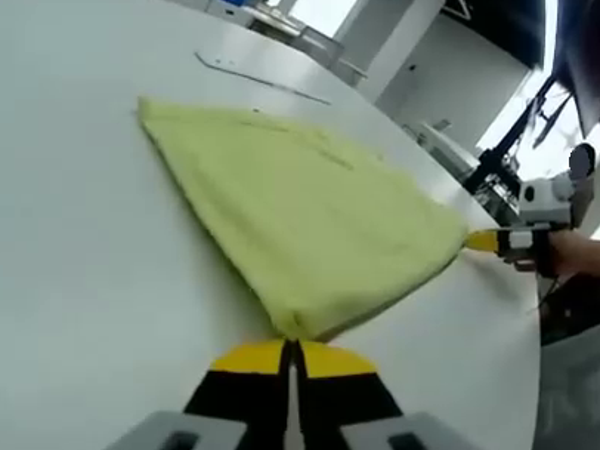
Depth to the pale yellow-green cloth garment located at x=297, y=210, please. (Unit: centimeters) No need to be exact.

22

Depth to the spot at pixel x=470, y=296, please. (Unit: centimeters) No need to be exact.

29

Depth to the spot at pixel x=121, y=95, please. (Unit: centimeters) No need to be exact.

21

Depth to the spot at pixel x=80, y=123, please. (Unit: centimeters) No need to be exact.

16

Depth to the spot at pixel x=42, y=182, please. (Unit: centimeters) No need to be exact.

12

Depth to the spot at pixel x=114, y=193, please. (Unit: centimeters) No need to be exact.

14

